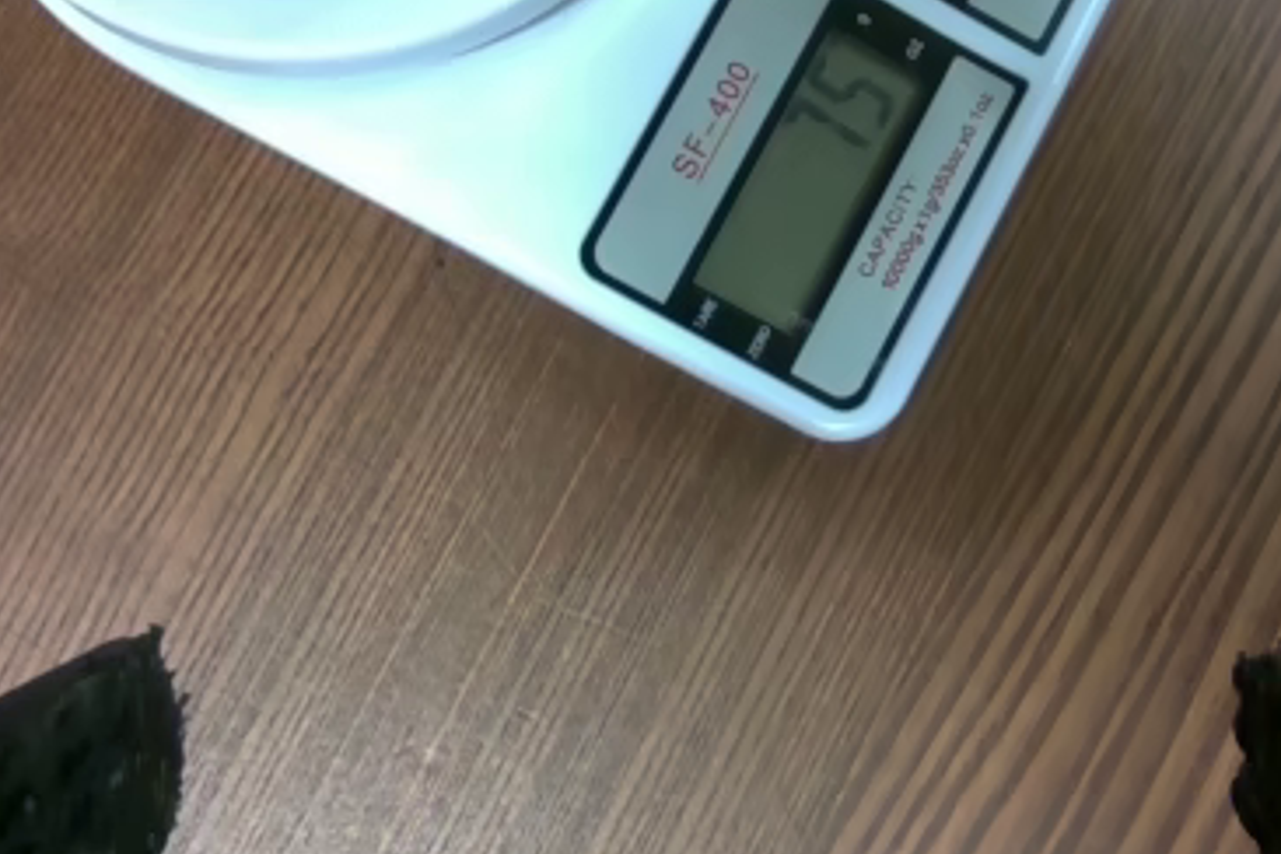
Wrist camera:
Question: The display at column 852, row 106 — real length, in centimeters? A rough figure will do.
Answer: ~5 centimeters

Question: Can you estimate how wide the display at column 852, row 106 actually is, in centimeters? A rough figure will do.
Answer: ~2 centimeters

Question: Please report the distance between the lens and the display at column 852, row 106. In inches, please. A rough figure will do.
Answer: ~8 inches

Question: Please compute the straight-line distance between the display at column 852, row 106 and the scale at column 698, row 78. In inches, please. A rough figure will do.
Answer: ~1 inch

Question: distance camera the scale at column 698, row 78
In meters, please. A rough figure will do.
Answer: ~0.20 meters

